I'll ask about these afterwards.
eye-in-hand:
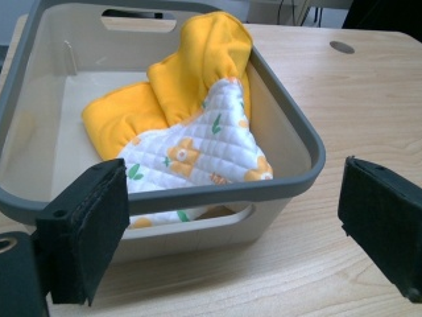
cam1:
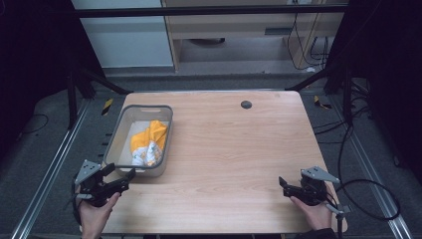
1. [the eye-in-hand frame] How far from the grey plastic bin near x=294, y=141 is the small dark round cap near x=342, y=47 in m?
0.439 m
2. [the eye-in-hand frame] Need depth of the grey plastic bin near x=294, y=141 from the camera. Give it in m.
0.211 m
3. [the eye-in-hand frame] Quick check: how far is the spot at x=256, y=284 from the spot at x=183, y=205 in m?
0.104 m
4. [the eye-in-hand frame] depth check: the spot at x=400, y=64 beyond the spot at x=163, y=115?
yep
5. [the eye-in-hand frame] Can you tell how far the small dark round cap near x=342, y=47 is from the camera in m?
0.551 m
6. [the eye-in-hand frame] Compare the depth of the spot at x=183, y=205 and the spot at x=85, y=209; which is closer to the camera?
the spot at x=85, y=209
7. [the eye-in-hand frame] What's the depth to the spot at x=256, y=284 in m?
0.209 m
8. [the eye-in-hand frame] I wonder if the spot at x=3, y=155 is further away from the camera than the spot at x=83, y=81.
nope
